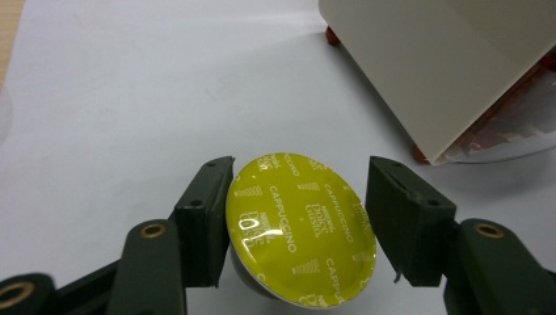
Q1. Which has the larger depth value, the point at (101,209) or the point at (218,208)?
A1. The point at (101,209)

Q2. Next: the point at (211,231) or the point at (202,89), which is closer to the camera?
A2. The point at (211,231)

